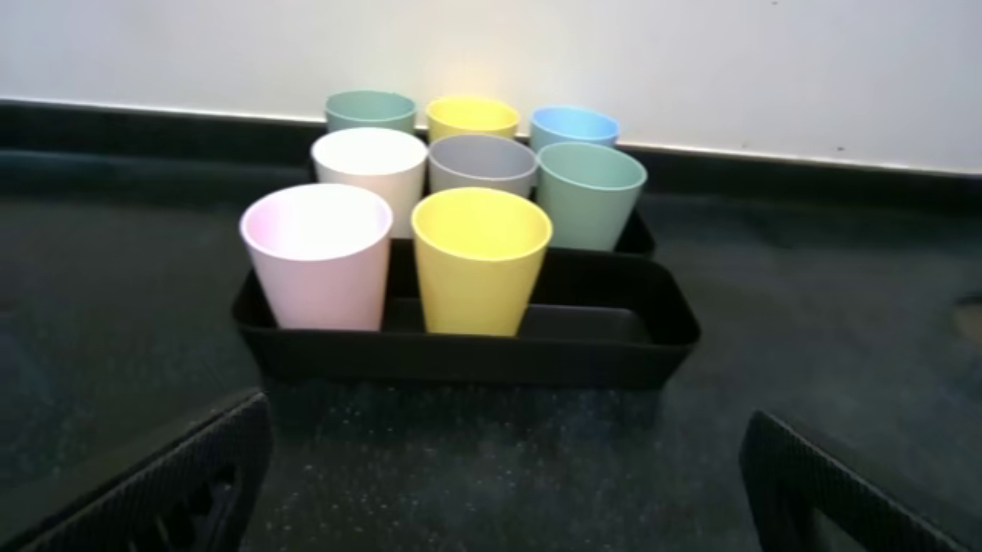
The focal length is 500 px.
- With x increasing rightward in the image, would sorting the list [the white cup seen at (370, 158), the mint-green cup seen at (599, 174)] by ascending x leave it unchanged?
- yes
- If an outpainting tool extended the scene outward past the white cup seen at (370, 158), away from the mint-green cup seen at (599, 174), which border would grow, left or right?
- left
